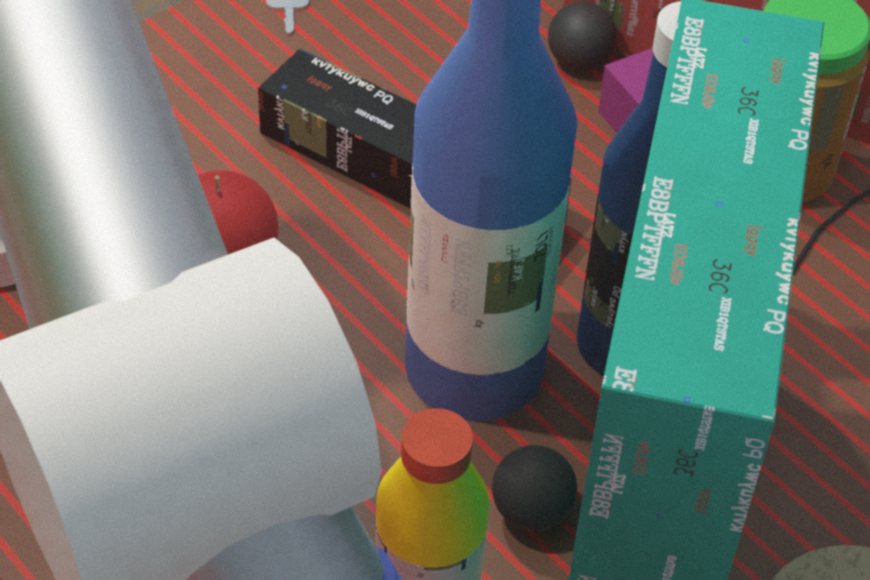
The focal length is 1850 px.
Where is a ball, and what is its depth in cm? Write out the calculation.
Location: (582, 35)
Edges: (558, 11), (605, 59)
Size in pixels = sqrt((605 - 558)^2 + (59 - 11)^2) = 67 px
True size ≈ 4.1 cm
Depth = focal length * true size / size in pixels = 1850 * 4.1 / 67 = 113.2 cm
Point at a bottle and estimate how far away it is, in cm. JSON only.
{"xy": [434, 502], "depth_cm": 78.6}
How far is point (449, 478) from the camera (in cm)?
77.6
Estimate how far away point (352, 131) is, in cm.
105.9
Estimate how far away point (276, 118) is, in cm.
109.0
